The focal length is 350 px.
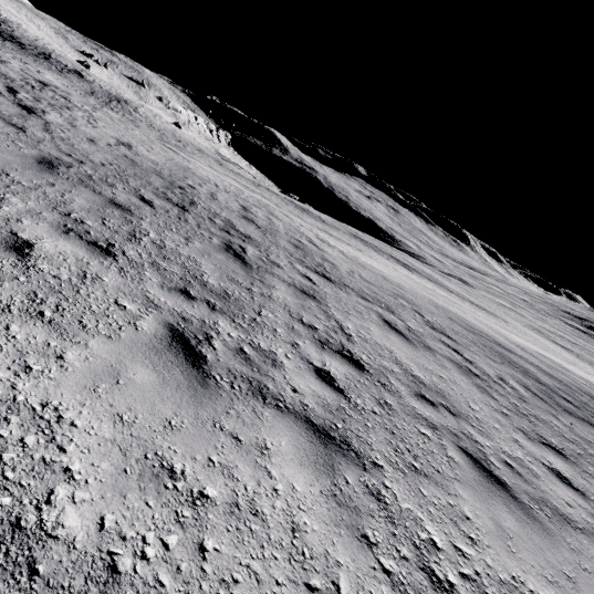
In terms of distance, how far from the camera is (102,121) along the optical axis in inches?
573

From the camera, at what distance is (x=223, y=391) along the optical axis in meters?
3.57

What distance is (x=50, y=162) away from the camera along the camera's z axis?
22.9 feet

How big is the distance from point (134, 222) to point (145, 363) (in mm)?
3949

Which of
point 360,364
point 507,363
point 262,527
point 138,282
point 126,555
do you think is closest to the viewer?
point 126,555

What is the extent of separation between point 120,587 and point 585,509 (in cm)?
605

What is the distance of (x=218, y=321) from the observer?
4.78 m

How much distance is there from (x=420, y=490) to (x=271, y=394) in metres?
1.78

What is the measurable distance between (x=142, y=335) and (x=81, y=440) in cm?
144

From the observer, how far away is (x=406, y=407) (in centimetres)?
524

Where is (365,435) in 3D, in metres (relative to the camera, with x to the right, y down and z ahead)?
(0.77, 1.55, 4.12)

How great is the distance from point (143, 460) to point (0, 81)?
1488 cm

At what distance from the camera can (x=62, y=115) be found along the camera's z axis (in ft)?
37.0

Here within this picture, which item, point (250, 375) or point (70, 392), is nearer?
point (70, 392)

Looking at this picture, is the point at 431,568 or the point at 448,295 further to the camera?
the point at 448,295

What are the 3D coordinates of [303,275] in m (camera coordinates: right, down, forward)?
(0.16, -0.53, 8.67)

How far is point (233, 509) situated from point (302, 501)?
0.61 m

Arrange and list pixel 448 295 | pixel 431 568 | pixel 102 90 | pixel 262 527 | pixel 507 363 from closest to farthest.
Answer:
pixel 262 527
pixel 431 568
pixel 507 363
pixel 448 295
pixel 102 90

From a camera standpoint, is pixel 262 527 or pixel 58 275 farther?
pixel 58 275

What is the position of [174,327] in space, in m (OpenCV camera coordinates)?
(-1.43, 0.35, 4.11)

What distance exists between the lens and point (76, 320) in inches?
133

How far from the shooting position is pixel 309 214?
5172 cm

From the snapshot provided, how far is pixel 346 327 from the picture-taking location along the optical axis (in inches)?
274
